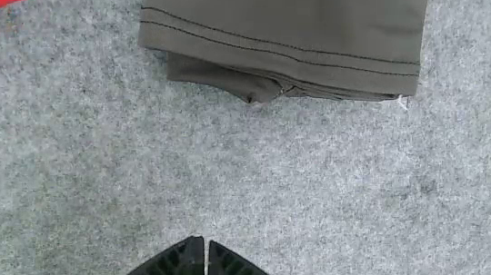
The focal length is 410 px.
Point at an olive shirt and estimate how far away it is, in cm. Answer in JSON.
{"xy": [297, 11], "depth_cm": 22.5}
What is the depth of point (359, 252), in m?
0.294
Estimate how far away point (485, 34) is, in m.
0.279
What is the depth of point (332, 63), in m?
0.227
